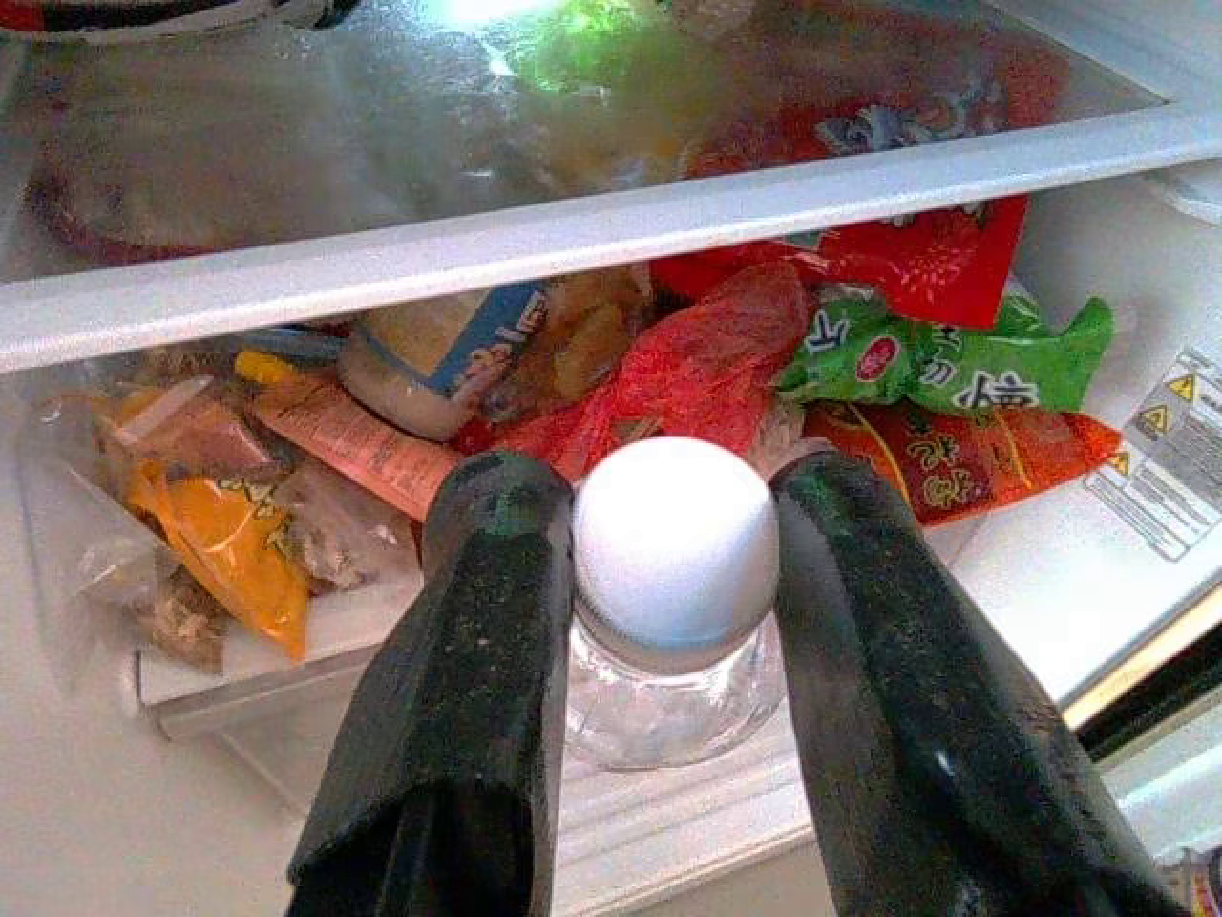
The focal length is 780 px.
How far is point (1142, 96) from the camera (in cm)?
38.5
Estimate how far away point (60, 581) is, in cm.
31.1
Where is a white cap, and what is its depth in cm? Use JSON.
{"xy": [676, 558], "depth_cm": 9.1}
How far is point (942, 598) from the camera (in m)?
0.069
